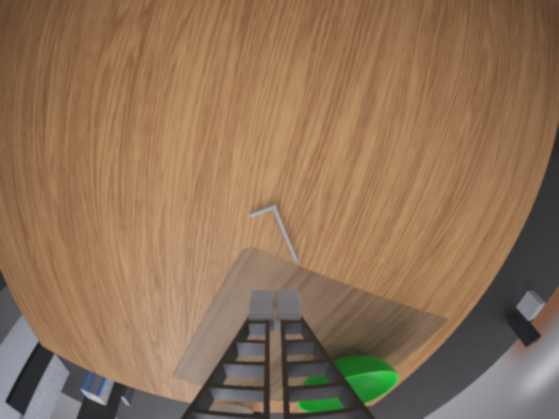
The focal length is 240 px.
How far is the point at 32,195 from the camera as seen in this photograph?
149mm

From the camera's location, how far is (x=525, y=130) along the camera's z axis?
0.153 metres

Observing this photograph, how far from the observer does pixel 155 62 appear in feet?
0.404

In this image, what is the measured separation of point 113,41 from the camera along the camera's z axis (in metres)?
0.111

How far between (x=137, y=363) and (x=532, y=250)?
255.9 cm

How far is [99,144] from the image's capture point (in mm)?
141

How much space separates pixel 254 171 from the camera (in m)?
0.160

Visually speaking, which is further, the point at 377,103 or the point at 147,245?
the point at 147,245

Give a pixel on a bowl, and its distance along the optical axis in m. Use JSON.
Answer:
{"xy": [361, 384], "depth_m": 0.280}

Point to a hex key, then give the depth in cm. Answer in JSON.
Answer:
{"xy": [280, 224], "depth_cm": 17.4}

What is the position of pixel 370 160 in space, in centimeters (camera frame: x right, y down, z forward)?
(6.5, -3.5, 16.1)

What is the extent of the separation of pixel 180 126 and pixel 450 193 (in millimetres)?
223

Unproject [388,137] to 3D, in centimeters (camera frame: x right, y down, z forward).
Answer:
(7.7, -5.1, 15.5)

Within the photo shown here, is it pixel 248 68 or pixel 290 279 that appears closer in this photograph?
pixel 248 68

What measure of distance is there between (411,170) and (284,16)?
144mm

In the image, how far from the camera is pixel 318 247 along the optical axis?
0.189 meters

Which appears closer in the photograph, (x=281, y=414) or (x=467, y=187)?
(x=467, y=187)

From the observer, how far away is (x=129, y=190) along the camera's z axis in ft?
0.519

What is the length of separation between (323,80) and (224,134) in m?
0.073
